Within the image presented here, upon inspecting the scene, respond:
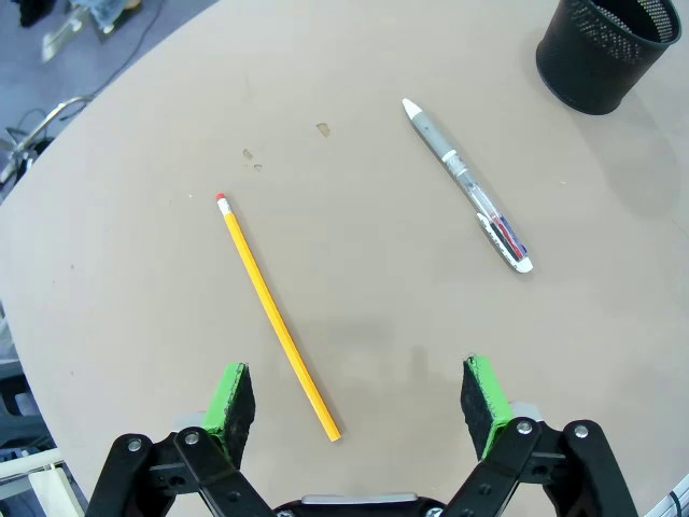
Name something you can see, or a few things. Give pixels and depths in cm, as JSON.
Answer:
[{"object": "white-silver pen", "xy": [468, 185], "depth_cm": 24.2}, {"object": "orange-yellow pencil", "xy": [278, 318], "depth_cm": 25.2}]

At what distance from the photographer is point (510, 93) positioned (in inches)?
9.81

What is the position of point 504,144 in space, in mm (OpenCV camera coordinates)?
(111, -82, 246)

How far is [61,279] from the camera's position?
0.947 ft

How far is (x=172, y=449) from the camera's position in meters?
0.092

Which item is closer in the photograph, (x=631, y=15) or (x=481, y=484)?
(x=481, y=484)

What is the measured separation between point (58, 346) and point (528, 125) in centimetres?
43.0

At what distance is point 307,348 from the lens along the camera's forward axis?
0.251 meters

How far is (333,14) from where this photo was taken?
0.908ft

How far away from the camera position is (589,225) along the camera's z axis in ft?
0.758

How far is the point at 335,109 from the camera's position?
0.267 meters

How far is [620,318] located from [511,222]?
0.346ft

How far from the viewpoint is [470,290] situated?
0.239 metres

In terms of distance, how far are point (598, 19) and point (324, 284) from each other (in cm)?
23.9

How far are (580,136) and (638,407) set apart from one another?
8.00 inches

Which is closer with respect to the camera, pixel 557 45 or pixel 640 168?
pixel 557 45

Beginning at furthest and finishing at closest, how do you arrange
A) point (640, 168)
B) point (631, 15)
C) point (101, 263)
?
1. point (101, 263)
2. point (640, 168)
3. point (631, 15)

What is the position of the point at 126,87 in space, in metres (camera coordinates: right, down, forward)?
(-0.204, -0.165, 0.301)
